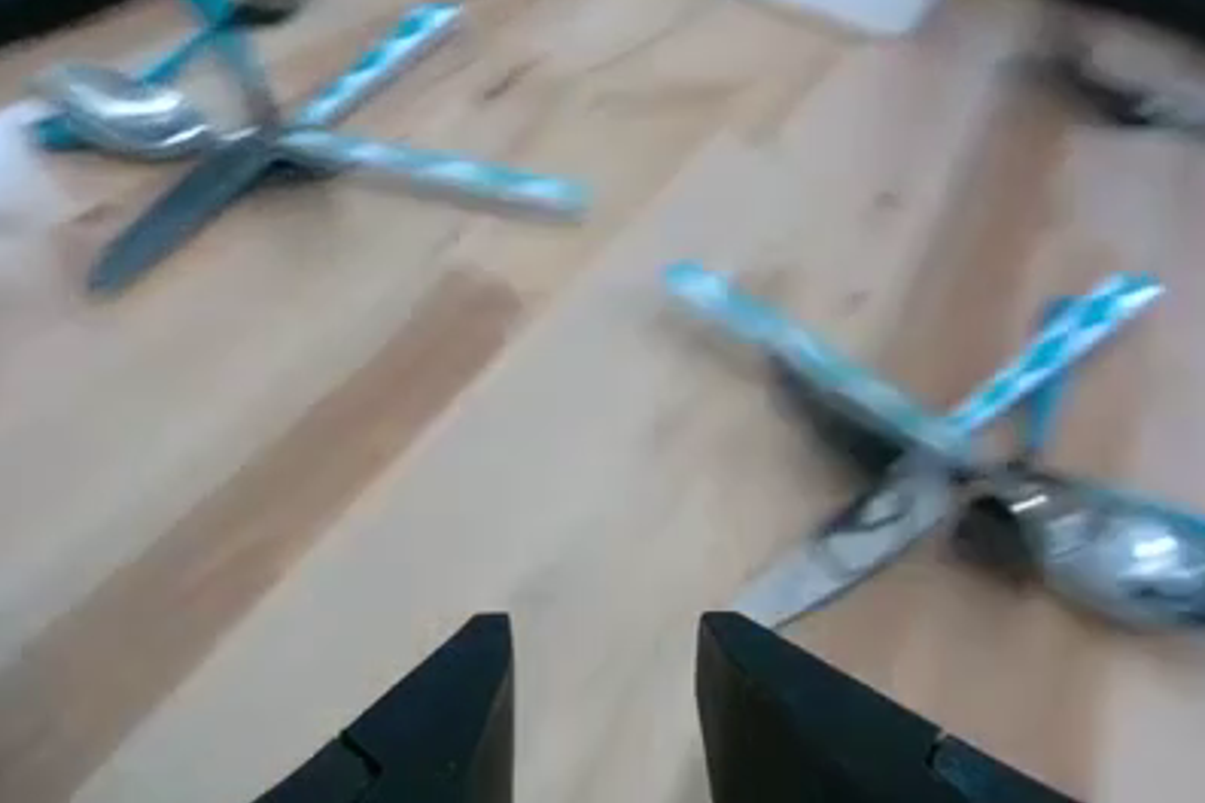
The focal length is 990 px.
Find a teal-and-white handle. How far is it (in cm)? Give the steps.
Pixel: (436, 171)
Endpoints: (282, 138), (585, 202)
Apparent span = sqrt((585 - 282)**2 + (202 - 138)**2) = 310 px
Physical span ~ 10.4 cm
Distance = focal length * physical span / apparent span = 990 * 10.4 / 310 = 33.2 cm
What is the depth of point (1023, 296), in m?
0.35
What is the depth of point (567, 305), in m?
0.30
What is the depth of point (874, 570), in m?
0.25
